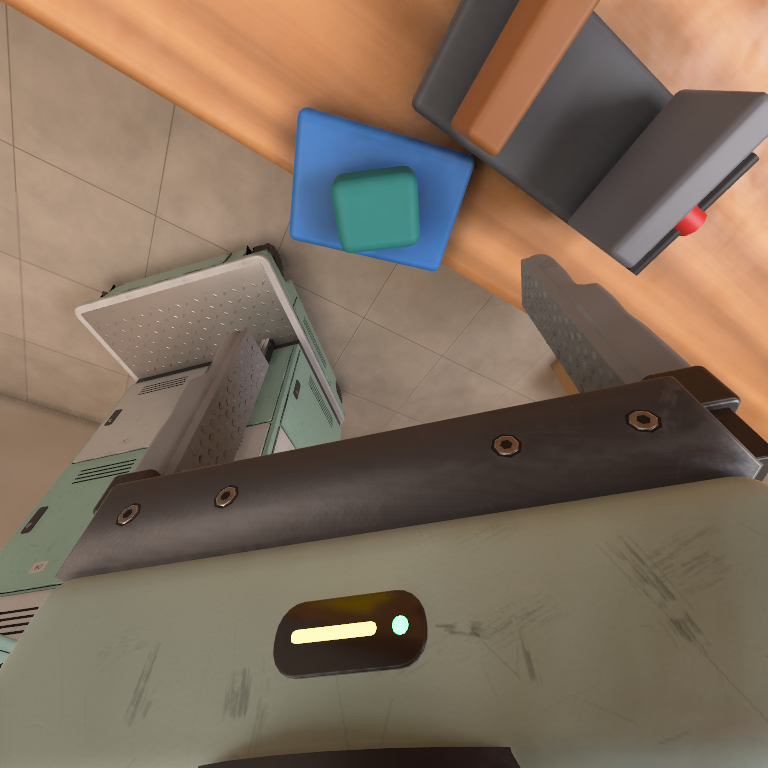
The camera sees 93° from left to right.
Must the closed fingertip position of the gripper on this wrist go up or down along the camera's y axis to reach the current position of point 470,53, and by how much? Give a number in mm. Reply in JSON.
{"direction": "up", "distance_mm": 169}

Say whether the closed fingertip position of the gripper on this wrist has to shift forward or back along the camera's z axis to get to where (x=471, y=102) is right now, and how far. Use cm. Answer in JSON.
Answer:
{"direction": "forward", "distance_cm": 5.1}

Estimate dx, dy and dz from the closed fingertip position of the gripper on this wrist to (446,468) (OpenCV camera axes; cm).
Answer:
(1.1, 4.1, -9.1)

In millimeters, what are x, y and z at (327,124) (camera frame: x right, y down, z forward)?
(-39, -177, 249)

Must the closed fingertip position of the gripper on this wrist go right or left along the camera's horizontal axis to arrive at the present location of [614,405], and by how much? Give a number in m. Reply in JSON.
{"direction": "right", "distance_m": 0.038}

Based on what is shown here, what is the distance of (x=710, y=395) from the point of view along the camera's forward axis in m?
0.07

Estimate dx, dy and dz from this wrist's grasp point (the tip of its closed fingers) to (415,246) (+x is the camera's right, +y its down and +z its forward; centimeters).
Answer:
(2.7, -8.7, 15.3)

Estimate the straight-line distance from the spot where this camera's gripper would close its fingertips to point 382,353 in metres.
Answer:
1.15

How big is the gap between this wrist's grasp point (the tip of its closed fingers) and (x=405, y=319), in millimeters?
1083

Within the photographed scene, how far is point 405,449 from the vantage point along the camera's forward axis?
64 mm

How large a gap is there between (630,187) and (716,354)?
0.992 ft

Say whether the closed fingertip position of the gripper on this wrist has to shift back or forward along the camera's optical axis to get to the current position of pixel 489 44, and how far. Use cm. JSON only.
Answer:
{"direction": "forward", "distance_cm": 6.4}

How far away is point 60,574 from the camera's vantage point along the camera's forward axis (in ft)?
0.21

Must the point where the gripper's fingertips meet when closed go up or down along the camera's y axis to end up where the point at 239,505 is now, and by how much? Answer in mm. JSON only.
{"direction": "down", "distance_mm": 49}

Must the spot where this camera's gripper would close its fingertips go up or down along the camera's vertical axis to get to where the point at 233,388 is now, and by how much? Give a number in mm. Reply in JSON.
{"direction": "down", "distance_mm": 29}

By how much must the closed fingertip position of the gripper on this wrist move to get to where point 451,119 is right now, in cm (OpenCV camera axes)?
(4.4, -14.4, 8.7)

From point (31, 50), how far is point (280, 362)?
830mm

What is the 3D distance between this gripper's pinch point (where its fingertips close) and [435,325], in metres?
1.11

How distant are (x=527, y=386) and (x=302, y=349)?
0.88 meters

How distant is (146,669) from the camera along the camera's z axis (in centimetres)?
4.7
